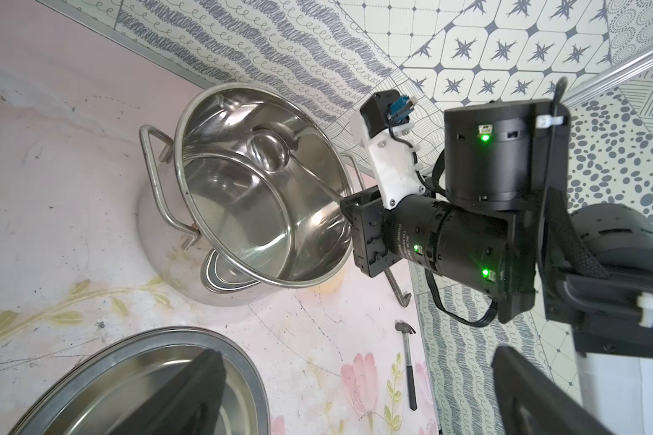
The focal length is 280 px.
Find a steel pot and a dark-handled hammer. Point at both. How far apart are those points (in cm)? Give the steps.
Steel pot: at (252, 188), depth ≈ 52.1 cm
Dark-handled hammer: at (403, 326), depth ≈ 69.8 cm
Gap across the image ≈ 43.7 cm
Depth gap = 69.8 − 52.1 = 17.7 cm
Straight-line distance = √(gap across the image² + depth gap²) = √(43.7² + 17.7²) = 47.1 cm
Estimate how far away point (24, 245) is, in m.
0.294
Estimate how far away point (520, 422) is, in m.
0.083
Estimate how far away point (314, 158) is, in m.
0.492
